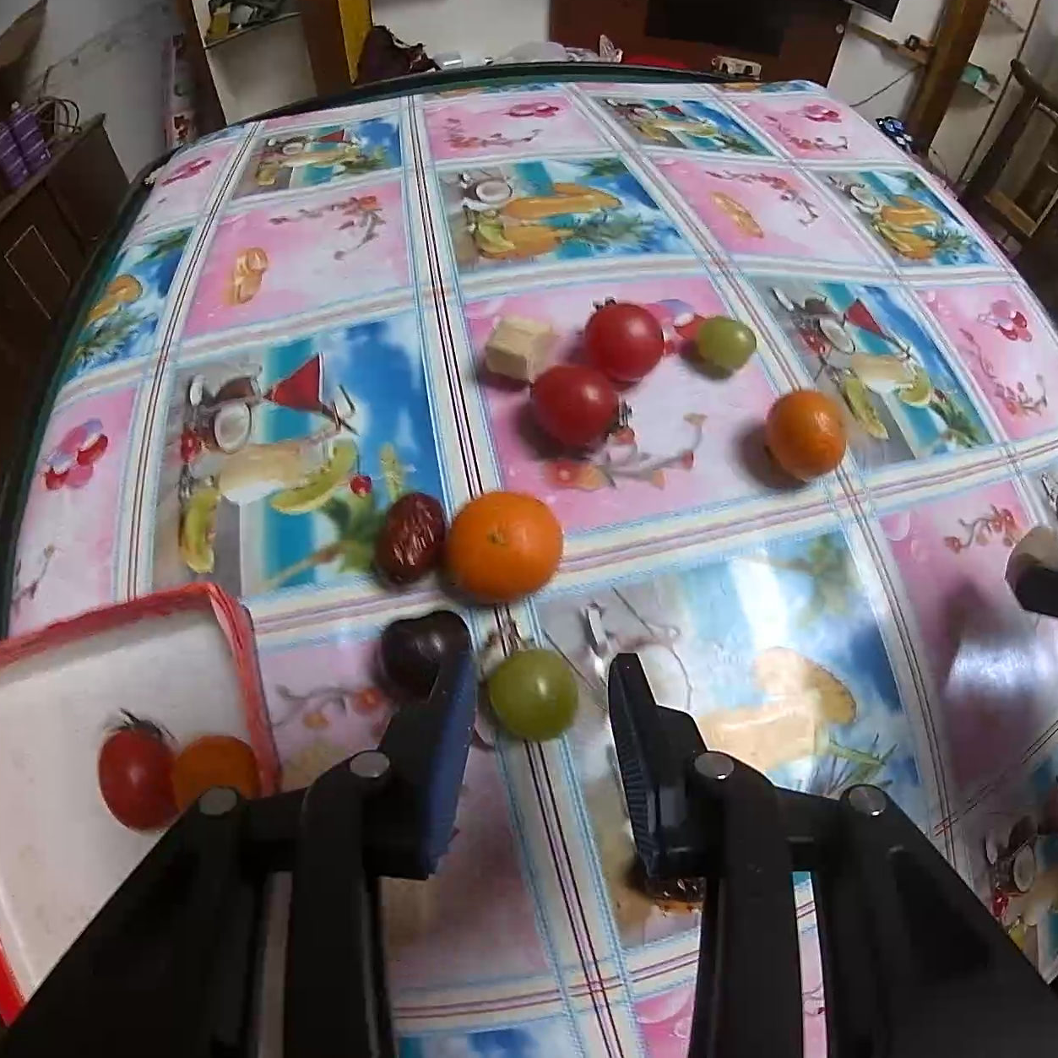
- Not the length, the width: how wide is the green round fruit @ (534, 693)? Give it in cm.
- ~2.5cm
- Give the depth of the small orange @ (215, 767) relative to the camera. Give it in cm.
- ~10.9cm
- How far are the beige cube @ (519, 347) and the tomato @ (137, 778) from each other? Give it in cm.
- ~19.3cm
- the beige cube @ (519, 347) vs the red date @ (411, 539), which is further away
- the beige cube
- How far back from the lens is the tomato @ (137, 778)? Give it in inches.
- ~4.2in
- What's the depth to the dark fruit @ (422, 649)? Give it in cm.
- ~13.9cm
